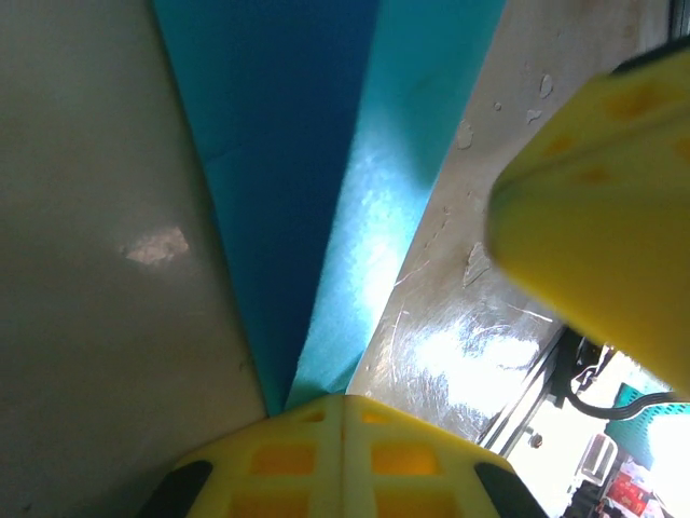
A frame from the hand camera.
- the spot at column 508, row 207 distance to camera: 2.6 inches
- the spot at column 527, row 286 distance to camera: 2.7 inches
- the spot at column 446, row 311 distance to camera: 4.9 inches
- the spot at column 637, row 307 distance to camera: 2.2 inches
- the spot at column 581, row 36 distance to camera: 5.3 inches
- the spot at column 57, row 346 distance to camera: 1.9 inches
